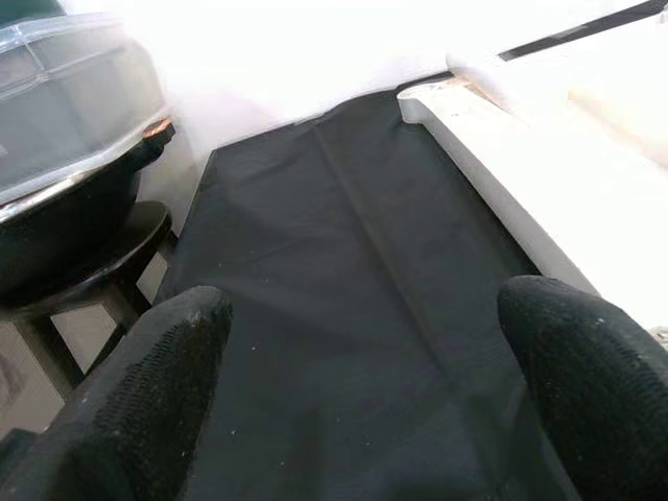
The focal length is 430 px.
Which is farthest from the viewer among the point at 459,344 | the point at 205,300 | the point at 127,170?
the point at 127,170

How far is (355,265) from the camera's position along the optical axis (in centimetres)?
31.0

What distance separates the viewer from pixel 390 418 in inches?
8.03

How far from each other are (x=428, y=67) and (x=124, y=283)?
1.820 ft

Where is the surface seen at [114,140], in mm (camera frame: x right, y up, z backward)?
(-250, 121, -470)

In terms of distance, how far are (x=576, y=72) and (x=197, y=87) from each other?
0.518 meters

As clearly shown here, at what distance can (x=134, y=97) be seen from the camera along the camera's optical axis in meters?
0.518

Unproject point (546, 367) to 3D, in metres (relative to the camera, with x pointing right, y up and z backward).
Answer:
(0.040, -0.023, -0.082)

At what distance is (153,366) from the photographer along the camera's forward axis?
7.0 centimetres

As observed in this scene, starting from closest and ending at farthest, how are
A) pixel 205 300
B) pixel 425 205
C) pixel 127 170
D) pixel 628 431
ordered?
pixel 628 431
pixel 205 300
pixel 425 205
pixel 127 170

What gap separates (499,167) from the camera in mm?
323

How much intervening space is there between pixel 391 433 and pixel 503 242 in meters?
0.154

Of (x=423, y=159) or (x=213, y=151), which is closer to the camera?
(x=423, y=159)

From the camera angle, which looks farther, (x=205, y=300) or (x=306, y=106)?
(x=306, y=106)

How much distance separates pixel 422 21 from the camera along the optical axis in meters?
0.650

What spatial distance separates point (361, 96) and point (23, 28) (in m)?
0.443

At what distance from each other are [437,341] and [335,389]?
0.200 ft

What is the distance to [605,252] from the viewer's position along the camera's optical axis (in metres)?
0.215

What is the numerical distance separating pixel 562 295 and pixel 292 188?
40.7cm

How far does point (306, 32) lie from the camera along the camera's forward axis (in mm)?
642

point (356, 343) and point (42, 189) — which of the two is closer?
point (356, 343)

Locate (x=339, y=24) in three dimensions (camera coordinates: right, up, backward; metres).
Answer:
(0.000, 0.339, -0.641)

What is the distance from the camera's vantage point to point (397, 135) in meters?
0.510
